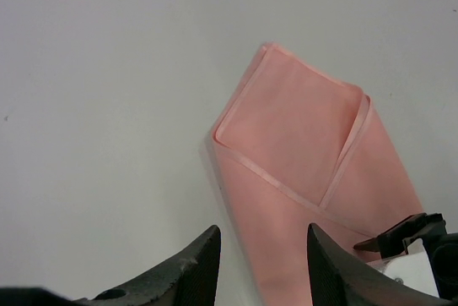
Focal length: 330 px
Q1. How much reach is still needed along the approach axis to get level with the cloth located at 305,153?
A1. Roughly 8.7 in

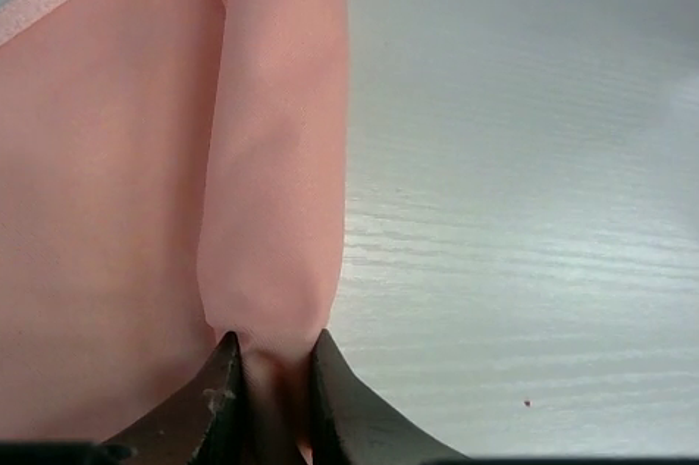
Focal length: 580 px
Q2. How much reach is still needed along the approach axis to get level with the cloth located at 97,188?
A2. Roughly 1.1 in

